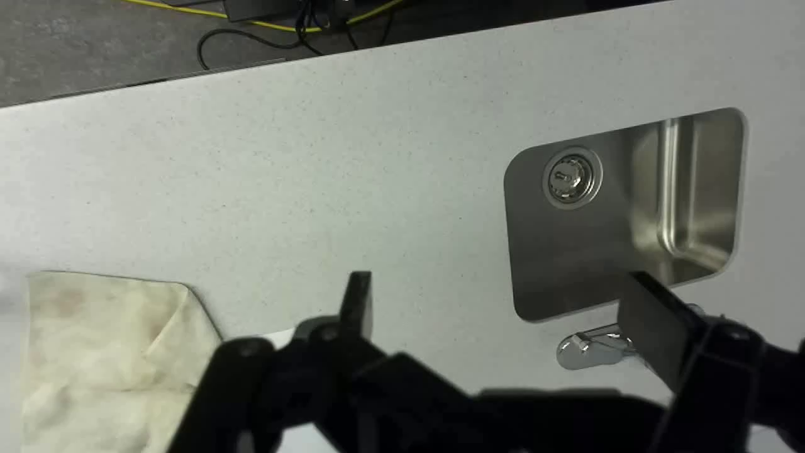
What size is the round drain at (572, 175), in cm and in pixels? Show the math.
True size ≈ 10.9 cm
Edges: (572, 146), (572, 209)
Size in the image = 209 - 146 = 63 px
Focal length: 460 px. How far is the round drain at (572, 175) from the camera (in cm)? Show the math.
Distance from the camera = focal length × true size / size in the image = 460 × 10.9 / 63 = 79.6 cm
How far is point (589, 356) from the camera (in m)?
0.717
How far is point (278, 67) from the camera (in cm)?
52.0
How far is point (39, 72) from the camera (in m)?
1.247
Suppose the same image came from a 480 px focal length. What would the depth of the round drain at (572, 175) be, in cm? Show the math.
Distance from the camera = focal length × true size / size in the image = 480 × 10.9 / 63 = 83.0 cm
